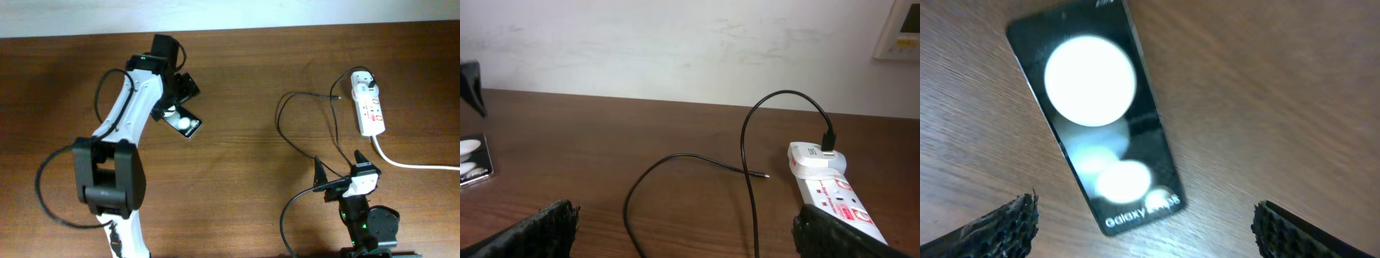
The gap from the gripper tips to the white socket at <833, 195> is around 28.7 centimeters.
